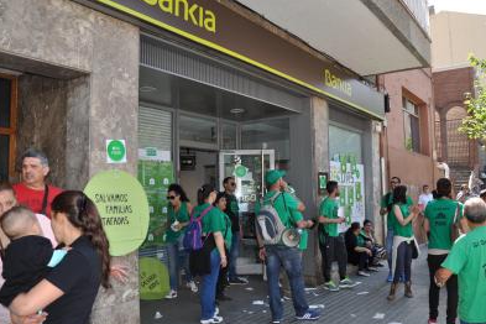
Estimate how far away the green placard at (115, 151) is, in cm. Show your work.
Opposite edges: (116, 139), (116, 163)
True size ≈ 23.1 cm
Apparent size = 163 − 139 = 24 px
Focal length ≈ 450 px
Depth = focal length × true size / apparent size = 450 × 23.1 / 24 = 433.1 cm
